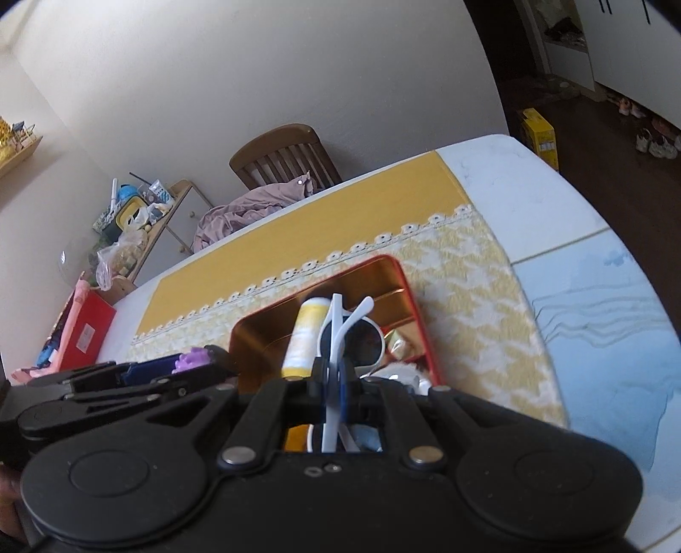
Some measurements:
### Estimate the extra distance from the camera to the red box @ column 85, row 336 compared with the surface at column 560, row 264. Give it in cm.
42.0 centimeters

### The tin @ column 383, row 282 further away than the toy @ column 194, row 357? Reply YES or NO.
YES

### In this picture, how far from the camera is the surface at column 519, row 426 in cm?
6.1 centimeters

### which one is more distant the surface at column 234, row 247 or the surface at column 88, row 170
the surface at column 88, row 170

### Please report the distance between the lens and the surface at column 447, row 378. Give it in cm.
24.1 centimeters

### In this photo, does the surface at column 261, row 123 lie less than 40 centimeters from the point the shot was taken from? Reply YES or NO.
NO

